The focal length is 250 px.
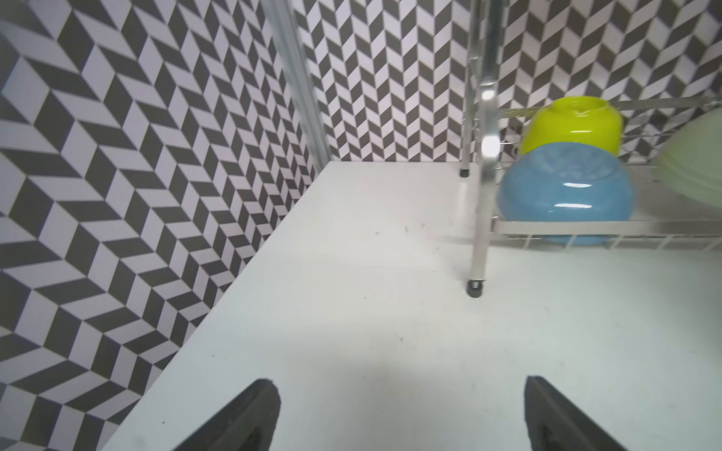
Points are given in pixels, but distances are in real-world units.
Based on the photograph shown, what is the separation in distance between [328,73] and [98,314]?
1.443ft

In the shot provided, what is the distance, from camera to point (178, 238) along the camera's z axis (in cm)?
28.4

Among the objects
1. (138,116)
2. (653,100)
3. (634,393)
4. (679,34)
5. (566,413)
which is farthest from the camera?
(653,100)

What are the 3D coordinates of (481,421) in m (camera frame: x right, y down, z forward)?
(0.074, 0.126, 0.186)

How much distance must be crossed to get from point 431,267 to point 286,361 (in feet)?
0.578

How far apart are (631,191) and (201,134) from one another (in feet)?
1.450

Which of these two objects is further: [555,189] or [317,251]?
[317,251]

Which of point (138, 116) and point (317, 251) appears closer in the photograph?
point (138, 116)

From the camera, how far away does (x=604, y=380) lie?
0.194 meters

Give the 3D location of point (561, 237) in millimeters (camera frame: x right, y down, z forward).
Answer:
(167, -2, 232)

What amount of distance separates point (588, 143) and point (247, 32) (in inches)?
17.87

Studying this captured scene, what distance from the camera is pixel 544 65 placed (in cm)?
36.9

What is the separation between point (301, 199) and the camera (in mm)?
448

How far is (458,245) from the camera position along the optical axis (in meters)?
0.312

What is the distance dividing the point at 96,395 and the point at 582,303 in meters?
0.452

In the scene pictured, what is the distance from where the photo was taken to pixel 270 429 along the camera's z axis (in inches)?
3.59

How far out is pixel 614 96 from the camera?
371mm

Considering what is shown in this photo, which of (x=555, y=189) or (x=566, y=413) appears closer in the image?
(x=566, y=413)

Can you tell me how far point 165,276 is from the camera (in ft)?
0.898

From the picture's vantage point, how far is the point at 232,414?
0.242 feet

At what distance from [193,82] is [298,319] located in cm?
27.7

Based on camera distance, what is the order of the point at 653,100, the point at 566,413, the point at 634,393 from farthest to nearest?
the point at 653,100 → the point at 634,393 → the point at 566,413

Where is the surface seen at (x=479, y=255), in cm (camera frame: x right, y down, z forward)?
(8.9, 1.3, 22.6)
